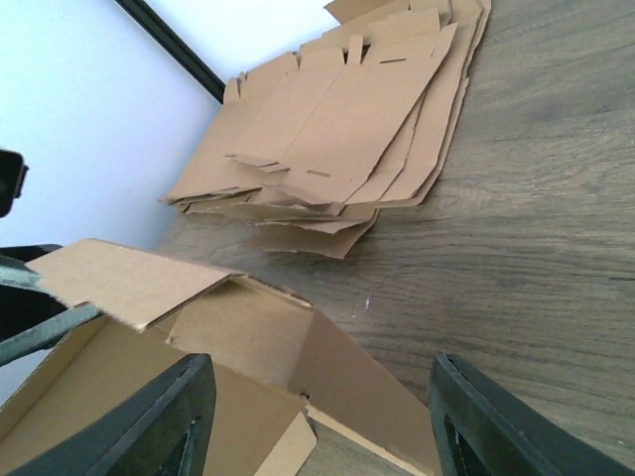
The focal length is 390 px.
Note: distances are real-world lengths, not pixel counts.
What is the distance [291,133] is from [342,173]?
0.547ft

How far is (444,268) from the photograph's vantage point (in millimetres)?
337

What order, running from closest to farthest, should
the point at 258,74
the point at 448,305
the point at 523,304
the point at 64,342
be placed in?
the point at 64,342 → the point at 523,304 → the point at 448,305 → the point at 258,74

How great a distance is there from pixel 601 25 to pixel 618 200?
0.209m

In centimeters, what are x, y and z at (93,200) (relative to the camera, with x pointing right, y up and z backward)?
(-41.0, 6.9, -71.0)

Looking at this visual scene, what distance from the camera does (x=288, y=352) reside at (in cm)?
12.0

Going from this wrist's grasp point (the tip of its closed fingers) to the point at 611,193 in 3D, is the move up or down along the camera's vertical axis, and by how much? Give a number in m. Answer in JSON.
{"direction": "up", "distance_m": 0.067}

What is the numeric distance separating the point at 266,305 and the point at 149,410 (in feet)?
0.200

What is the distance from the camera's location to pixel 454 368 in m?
0.085

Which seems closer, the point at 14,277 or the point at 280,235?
the point at 14,277

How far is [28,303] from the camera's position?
0.226m

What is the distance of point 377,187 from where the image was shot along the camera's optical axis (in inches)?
16.34

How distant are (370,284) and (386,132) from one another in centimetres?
19.4

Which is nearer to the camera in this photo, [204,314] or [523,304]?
[204,314]

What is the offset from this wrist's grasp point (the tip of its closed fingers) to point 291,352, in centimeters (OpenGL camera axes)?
(-0.9, -0.1, -2.5)

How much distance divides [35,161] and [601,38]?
31.30 inches

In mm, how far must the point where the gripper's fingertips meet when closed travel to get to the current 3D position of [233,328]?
37

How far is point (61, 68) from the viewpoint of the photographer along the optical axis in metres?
0.671

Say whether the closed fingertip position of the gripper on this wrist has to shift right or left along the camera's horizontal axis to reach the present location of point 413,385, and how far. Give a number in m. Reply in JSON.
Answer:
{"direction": "right", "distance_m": 0.074}

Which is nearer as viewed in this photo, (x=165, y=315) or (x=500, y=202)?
(x=165, y=315)

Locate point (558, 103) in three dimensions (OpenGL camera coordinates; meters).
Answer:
(0.225, 0.124, -0.355)

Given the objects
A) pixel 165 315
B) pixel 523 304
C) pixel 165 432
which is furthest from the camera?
pixel 523 304

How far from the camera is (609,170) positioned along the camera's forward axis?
0.967 feet

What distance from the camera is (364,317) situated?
1.185 ft

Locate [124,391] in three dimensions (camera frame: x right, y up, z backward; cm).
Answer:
(-10.6, -8.5, -21.3)

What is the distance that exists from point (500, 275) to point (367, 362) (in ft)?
0.651

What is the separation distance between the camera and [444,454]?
0.089m
